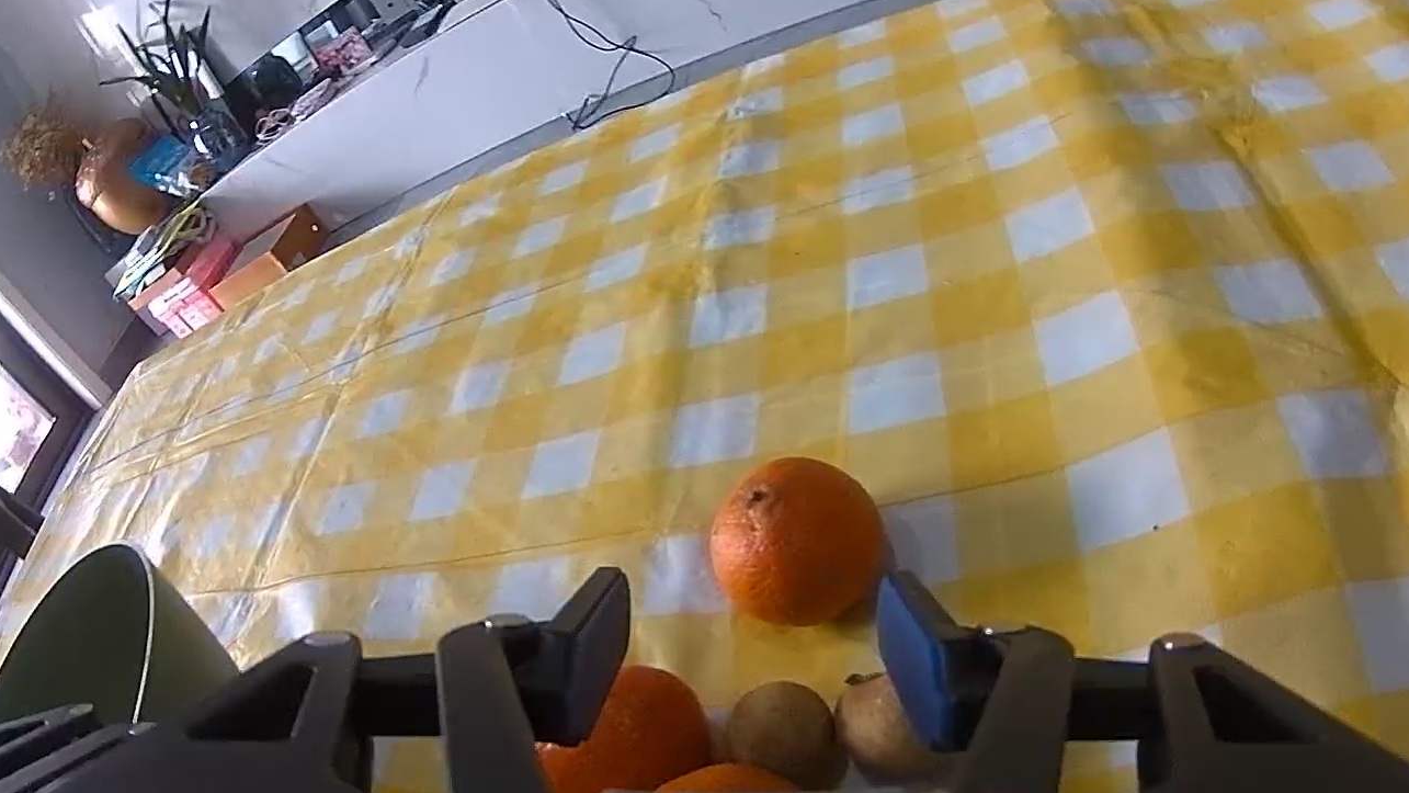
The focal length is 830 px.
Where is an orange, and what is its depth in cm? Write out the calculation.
Position in the image: (799, 543)
Endpoints: (723, 592), (868, 495)
Size in pixels = √((868 − 723)² + (592 − 495)²) = 174 px
Real size ≈ 4.4 cm
Depth = focal length × real size / size in pixels = 830 × 4.4 / 174 = 21.0 cm
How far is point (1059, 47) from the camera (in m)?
0.34
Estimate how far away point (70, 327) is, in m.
2.08
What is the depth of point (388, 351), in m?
0.42
